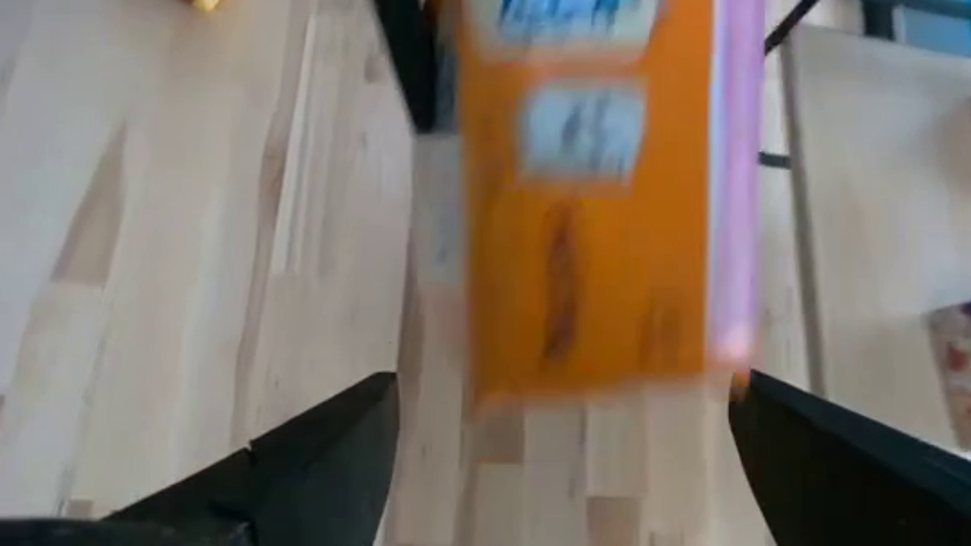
| in-hand camera vertical offset from the gripper's centerline to the box at (586, 183) | 1.7 inches up. |
